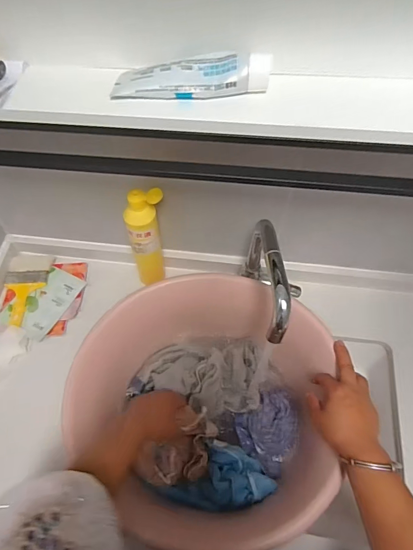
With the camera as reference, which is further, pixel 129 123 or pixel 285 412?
pixel 285 412

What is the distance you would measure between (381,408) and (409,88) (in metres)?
0.56

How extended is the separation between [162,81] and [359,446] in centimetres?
47.3

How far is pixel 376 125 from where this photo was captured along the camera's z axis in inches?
16.26

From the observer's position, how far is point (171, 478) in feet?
1.88

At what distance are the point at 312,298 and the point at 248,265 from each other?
0.539 feet

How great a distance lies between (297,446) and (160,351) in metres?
0.30

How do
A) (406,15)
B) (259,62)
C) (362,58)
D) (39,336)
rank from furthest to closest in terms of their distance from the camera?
1. (39,336)
2. (362,58)
3. (406,15)
4. (259,62)

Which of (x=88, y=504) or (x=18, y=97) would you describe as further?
(x=18, y=97)

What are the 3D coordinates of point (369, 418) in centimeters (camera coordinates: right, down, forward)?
(20.8, 18.8, 48.7)

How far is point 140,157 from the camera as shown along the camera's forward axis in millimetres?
622

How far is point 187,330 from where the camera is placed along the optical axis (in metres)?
0.74

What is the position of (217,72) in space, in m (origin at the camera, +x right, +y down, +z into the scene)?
(0.009, -0.206, 0.416)

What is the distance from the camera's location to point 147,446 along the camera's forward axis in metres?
0.59

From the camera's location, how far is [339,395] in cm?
50.1

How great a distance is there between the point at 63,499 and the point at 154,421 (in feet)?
0.63

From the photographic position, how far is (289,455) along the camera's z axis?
63.0 centimetres

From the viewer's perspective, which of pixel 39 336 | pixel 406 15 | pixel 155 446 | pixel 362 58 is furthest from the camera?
pixel 39 336

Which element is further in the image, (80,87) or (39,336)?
(39,336)

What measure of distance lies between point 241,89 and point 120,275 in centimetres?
49.6

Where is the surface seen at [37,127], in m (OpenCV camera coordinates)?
(-0.195, -0.166, 0.433)

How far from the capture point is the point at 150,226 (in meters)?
0.63

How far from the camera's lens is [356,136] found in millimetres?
416
